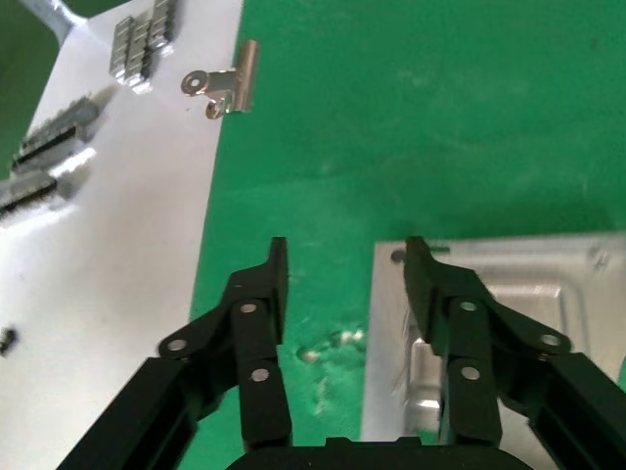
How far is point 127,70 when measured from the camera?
0.598 m

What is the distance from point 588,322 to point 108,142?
1.872 ft

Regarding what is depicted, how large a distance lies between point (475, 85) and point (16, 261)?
21.71 inches

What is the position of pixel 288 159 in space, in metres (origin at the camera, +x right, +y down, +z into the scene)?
(-0.017, -0.050, 0.285)

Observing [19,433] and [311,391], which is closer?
[311,391]

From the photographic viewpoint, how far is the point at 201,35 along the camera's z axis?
1.917ft

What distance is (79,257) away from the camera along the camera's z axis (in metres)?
0.480

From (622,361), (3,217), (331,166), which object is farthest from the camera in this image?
(3,217)

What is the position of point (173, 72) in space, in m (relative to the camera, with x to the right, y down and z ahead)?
(-0.188, -0.218, 0.577)

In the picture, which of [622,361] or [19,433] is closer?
[622,361]

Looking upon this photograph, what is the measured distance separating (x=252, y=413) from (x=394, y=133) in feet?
0.682

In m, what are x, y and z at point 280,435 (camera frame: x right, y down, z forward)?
(-0.006, 0.039, 0.081)

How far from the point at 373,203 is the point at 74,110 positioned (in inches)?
20.79

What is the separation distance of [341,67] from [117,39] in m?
0.497

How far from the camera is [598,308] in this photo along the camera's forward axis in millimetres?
176

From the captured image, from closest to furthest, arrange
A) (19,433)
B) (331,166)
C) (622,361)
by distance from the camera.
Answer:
(622,361), (331,166), (19,433)

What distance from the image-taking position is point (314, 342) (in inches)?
8.80

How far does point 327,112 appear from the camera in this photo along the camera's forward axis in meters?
0.288

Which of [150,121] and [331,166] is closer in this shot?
[331,166]

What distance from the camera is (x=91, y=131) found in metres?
0.591

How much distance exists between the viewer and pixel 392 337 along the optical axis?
0.205 meters

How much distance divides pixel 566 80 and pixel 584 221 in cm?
8.5

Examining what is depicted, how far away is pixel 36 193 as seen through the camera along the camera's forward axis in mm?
541
